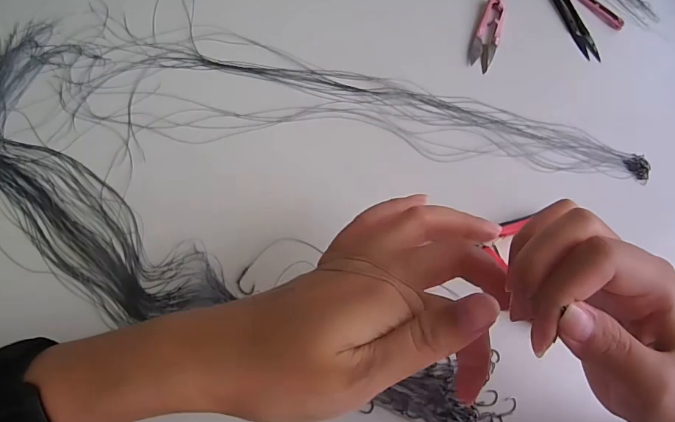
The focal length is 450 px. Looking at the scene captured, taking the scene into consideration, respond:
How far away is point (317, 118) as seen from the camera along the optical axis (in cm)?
29.1

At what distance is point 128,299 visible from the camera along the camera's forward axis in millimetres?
226

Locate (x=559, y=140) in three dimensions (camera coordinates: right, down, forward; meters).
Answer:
(0.174, -0.054, 0.322)

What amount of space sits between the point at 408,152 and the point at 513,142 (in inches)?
3.37

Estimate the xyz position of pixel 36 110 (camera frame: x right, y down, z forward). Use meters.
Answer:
(-0.211, -0.068, 0.260)

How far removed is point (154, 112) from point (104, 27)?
0.10 meters

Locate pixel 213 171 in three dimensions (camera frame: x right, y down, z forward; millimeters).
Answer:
(-75, -24, 264)

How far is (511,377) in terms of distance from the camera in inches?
9.57

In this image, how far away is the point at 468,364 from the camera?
17.7cm

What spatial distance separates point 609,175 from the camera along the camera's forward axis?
0.32 meters

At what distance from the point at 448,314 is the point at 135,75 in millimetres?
259

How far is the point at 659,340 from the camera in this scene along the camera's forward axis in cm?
13.6

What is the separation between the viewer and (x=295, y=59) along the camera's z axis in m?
0.31

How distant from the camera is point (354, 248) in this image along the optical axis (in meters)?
0.19

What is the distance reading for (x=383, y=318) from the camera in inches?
5.89
